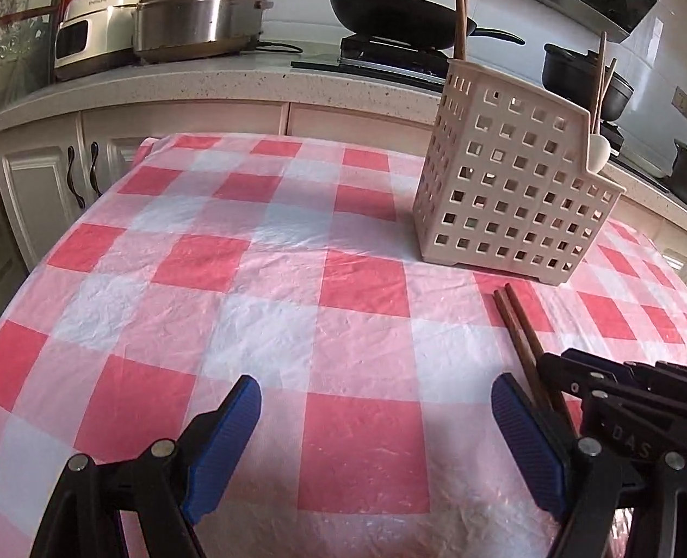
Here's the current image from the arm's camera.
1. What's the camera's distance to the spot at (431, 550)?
Along the camera's viewing axis, the spot at (431, 550) is 10.1 cm out.
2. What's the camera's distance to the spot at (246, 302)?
Along the camera's viewing axis, the spot at (246, 302) is 19.4 cm out.
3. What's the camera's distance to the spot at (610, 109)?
Along the camera's viewing axis, the spot at (610, 109) is 50.0 cm out.
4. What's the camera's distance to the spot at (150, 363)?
Along the camera's viewing axis, the spot at (150, 363) is 15.2 cm out.
